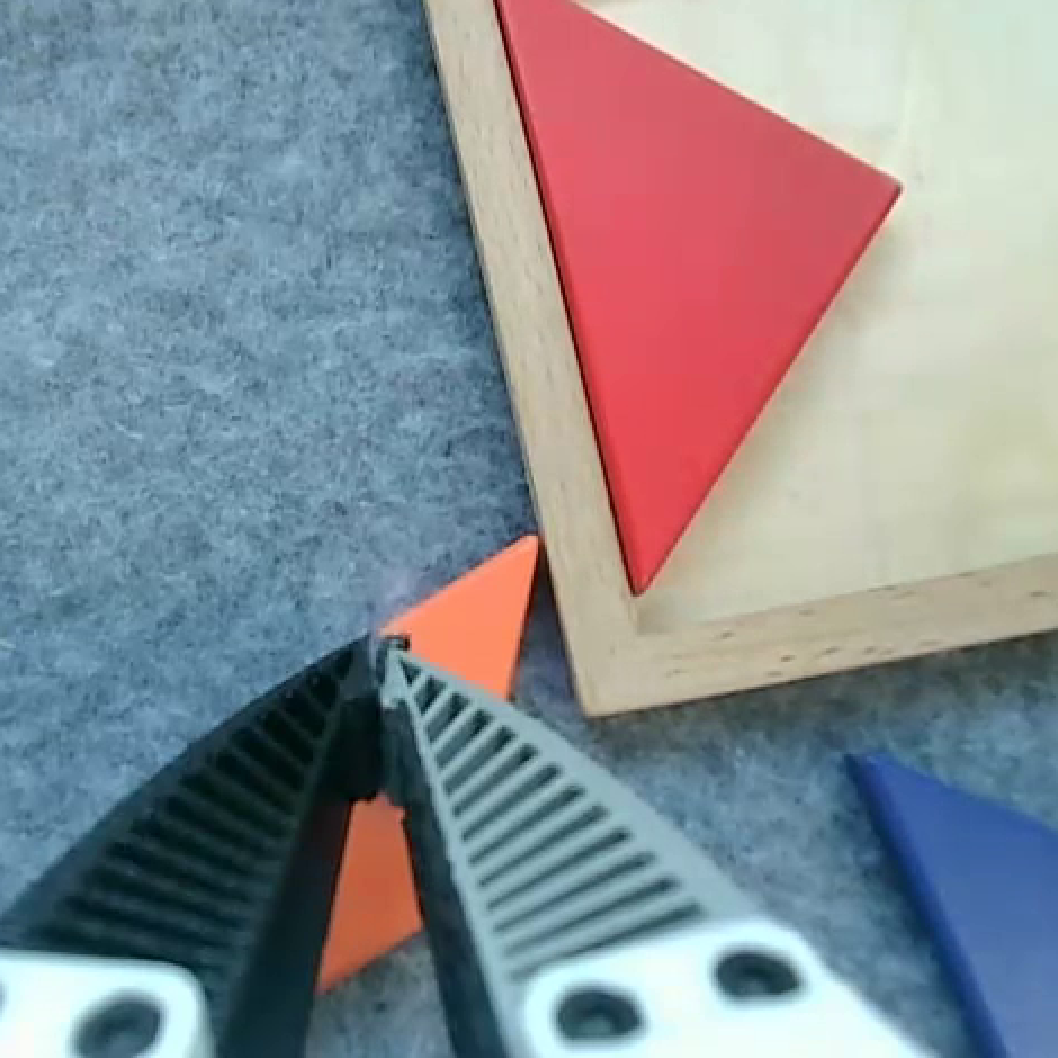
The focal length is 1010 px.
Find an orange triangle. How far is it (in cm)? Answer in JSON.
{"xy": [467, 629], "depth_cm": 13.4}
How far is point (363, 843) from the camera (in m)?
0.125
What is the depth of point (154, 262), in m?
0.155
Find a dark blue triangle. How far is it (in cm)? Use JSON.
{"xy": [1038, 917], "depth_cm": 12.5}
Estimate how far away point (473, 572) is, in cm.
13.6
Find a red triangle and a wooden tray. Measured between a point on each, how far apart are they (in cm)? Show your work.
Red triangle: at (712, 226), depth ≈ 14.0 cm
Wooden tray: at (937, 489), depth ≈ 14.1 cm
Gap across the image ≈ 4.8 cm
Depth gap = 14.1 − 14.0 = 0.1 cm
Total distance = √(gap across the image² + depth gap²) = √(4.8² + 0.1²) = 4.8 cm
